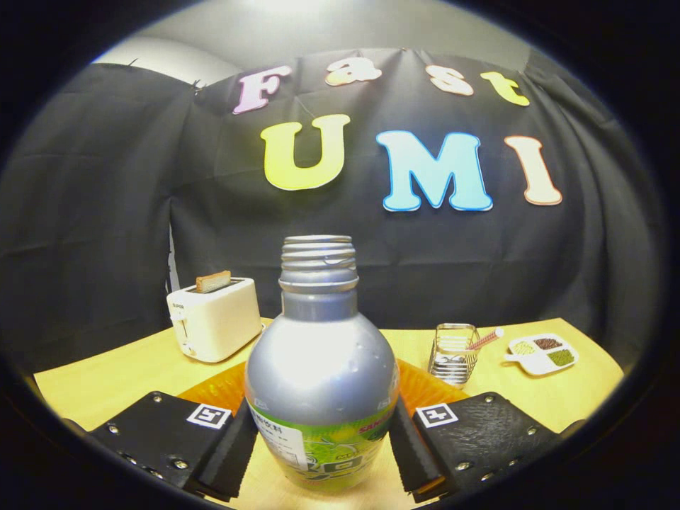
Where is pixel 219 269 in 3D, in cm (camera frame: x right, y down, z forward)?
(-45.9, 6.0, 80.0)

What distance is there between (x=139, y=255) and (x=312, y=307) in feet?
3.51

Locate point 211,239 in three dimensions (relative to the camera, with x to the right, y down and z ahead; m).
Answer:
(-0.497, -0.076, 0.804)

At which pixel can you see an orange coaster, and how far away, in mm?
(425, 386), 92 mm

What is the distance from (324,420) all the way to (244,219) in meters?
0.80

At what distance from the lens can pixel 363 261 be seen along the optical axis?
2.206 ft

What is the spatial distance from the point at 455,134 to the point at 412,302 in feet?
2.05

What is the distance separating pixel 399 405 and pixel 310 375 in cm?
4.8

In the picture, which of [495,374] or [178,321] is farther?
[178,321]

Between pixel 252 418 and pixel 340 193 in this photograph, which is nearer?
pixel 252 418

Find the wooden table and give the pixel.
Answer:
(113, 379)

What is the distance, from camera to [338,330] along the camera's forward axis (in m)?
0.08

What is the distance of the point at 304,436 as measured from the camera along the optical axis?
0.06 m

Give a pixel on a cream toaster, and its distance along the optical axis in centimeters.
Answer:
(214,319), 37.7 centimeters

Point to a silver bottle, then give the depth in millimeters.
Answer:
[321, 368], 68 millimeters

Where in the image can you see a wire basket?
[453, 352]

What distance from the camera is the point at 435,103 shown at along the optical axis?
589 mm

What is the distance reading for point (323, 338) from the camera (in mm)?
75

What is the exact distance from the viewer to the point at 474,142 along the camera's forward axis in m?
0.57

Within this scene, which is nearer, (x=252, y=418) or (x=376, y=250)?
(x=252, y=418)

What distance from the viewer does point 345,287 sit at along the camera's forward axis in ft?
0.27

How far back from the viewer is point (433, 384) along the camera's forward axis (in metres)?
0.09
